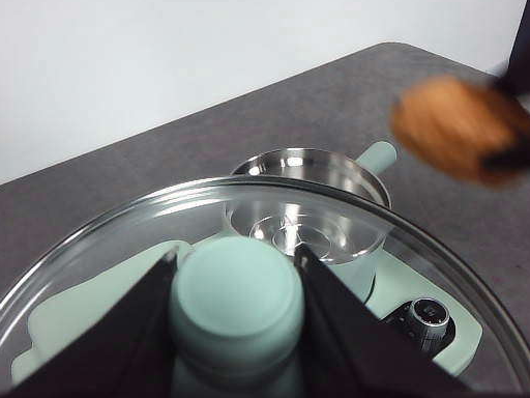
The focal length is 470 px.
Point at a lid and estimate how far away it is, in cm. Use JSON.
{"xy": [82, 273], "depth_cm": 16.5}
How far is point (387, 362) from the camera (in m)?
0.073
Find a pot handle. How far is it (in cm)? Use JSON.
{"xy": [379, 155], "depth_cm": 52.1}
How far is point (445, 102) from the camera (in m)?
0.250
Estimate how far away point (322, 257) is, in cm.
17.4
